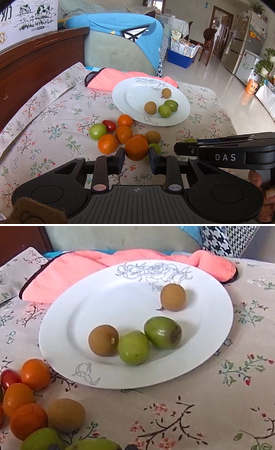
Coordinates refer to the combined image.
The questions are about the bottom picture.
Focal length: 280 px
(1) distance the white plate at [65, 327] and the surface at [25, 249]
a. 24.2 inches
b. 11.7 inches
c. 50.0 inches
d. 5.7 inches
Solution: b
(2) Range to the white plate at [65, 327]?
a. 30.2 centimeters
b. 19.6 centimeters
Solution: a
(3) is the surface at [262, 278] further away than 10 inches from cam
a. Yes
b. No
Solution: a
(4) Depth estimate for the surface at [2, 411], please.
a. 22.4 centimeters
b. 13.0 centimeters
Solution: a
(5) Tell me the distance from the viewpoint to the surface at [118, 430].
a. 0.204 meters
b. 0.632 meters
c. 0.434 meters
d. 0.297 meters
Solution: a
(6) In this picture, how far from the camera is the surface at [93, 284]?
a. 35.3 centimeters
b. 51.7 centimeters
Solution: a
